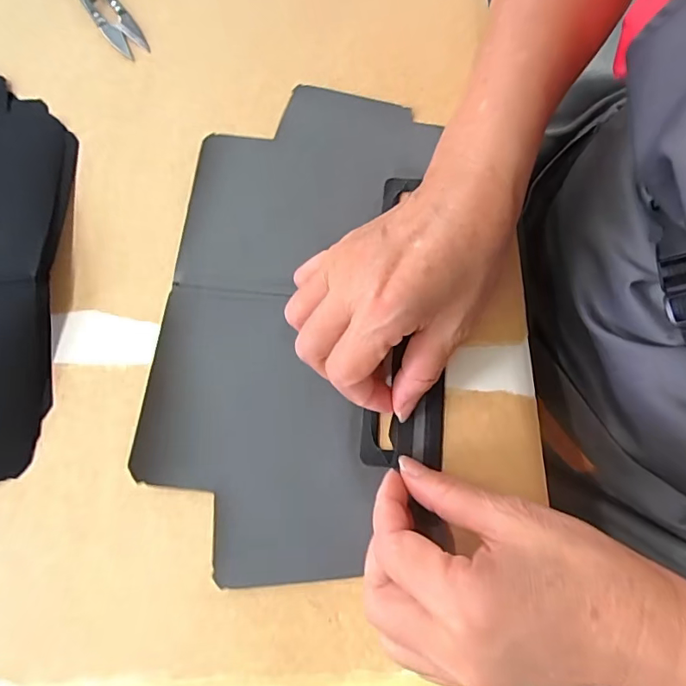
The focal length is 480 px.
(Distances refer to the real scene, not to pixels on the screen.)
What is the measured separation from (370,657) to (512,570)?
0.332 ft

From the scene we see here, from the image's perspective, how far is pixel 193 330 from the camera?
0.921 feet

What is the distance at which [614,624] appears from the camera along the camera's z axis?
18.5 cm

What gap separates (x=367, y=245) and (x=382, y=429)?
0.105m

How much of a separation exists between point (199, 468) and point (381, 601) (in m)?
0.113

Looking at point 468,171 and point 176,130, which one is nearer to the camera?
point 468,171

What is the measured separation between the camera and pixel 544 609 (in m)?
0.187

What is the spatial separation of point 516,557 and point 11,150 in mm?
368

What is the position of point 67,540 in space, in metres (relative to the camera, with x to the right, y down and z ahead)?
(-0.142, 0.101, 0.264)

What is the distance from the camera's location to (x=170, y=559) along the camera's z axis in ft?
0.858

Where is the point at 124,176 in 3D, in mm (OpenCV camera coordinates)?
(-141, -109, 308)

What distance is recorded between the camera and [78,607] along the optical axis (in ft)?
0.840

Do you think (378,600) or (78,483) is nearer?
(378,600)

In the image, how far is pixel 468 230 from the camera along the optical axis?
218mm

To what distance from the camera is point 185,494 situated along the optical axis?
0.267m

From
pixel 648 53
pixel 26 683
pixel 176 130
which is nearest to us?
pixel 648 53

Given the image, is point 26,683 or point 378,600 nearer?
point 378,600

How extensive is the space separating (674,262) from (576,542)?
159mm

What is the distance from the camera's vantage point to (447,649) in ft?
0.654

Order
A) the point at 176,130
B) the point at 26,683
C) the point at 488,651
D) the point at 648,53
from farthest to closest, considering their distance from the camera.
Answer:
the point at 176,130
the point at 26,683
the point at 648,53
the point at 488,651

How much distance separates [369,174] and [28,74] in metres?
0.244

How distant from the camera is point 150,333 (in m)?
0.284

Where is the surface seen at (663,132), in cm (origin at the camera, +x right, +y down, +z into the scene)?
(14.1, -9.3, 20.0)
